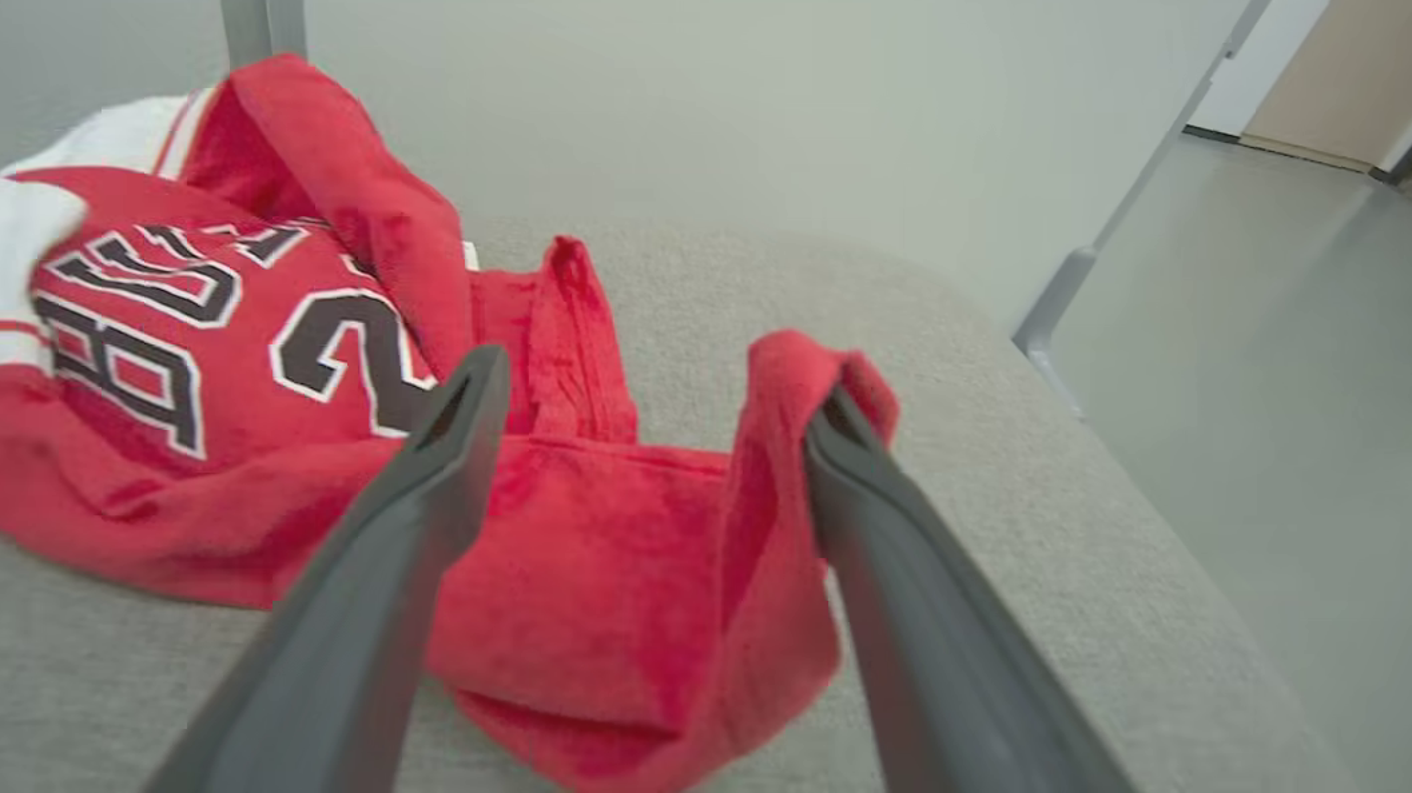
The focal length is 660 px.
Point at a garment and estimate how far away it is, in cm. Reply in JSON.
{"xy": [118, 341], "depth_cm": 19.2}
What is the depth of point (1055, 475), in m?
0.284
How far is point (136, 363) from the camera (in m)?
0.191
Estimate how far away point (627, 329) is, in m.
0.305
